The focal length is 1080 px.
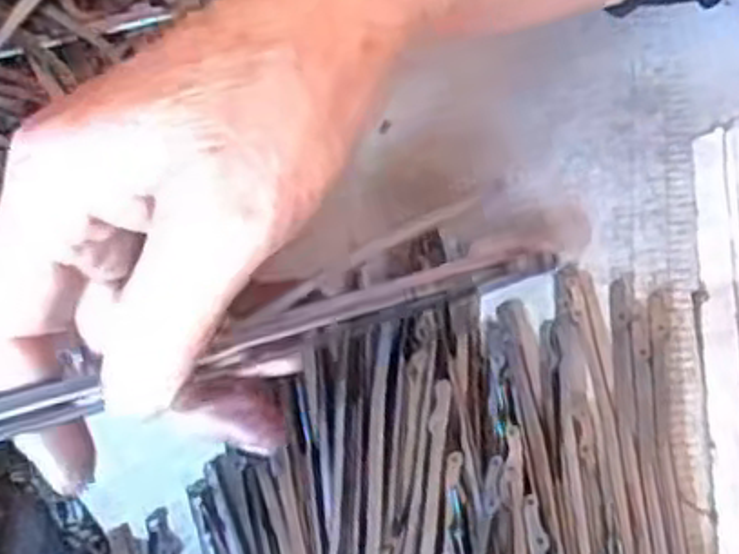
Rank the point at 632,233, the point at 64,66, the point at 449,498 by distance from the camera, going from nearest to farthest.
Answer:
the point at 449,498
the point at 632,233
the point at 64,66

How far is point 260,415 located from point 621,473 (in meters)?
0.094

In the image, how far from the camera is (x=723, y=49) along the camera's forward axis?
0.334 metres

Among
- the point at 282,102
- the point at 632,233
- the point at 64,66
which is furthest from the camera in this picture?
the point at 64,66

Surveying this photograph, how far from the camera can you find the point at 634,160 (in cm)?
32.3

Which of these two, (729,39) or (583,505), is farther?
(729,39)

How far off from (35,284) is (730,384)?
0.172m

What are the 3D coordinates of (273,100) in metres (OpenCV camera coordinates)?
(-0.019, -0.037, 0.243)

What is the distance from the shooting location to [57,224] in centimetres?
25.2

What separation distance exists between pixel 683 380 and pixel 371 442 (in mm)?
86

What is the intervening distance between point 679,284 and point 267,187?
0.125 meters

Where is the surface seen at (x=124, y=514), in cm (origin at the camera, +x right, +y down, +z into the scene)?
(-6.5, 6.5, 30.5)

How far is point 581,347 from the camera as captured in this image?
0.294 meters

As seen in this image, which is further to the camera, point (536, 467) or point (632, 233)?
point (632, 233)

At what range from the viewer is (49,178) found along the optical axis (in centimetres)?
24.9

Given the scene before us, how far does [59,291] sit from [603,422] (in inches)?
5.37

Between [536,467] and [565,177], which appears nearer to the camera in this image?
[536,467]

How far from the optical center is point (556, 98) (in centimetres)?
33.8

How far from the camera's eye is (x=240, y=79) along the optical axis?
0.244m

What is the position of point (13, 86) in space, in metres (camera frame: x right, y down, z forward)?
(-0.108, -0.058, 0.377)

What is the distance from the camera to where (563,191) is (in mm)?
323

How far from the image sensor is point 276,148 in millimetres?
242

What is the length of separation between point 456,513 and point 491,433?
26 millimetres
